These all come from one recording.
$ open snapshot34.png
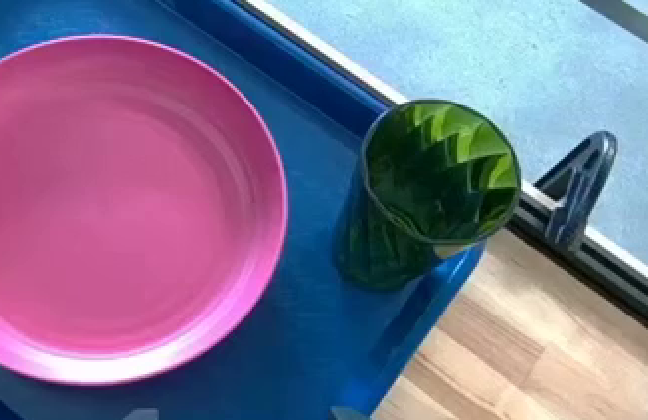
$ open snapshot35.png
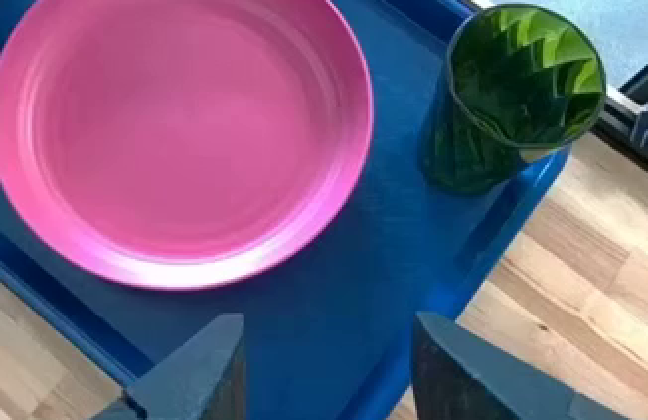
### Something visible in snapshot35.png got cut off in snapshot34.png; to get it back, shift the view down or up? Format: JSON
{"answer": "down"}

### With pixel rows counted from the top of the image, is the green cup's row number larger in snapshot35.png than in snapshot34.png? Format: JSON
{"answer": "no"}

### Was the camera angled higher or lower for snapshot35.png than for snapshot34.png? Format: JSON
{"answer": "lower"}

